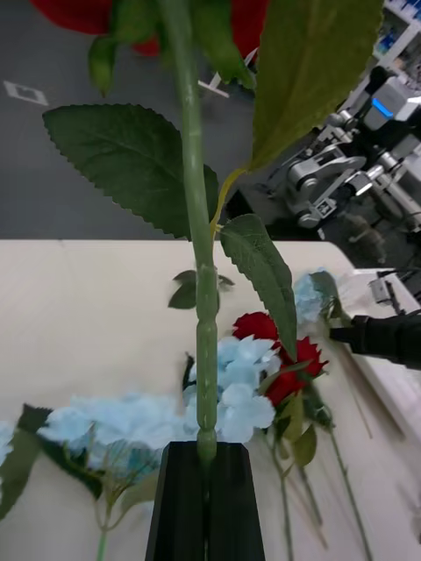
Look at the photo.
[request] How far away from the viewer does the spot at pixel <297, 429> sit in inches?
[reply] 18.0
[request] Length of the straight line joining the spot at pixel <47, 469> and the spot at pixel <143, 401> in inches?
[reply] 4.7
[request] Which has more distance from the camera: the spot at pixel <143, 401> or the spot at pixel <29, 203>?
[reply] spot at pixel <29, 203>
[request] Depth of the spot at pixel <391, 548> from the viewer in inches?
[reply] 19.3
[request] Farther one, the spot at pixel <331, 500> or the spot at pixel <342, 255>?
[reply] spot at pixel <342, 255>
[request] For this image, determine the depth of the spot at pixel <47, 469>. Report lengths in inches.
[reply] 12.8
[request] Not the pixel distance, the real one: how far is the spot at pixel <297, 429> from the spot at pixel <29, 203> in inches?
[reply] 60.5
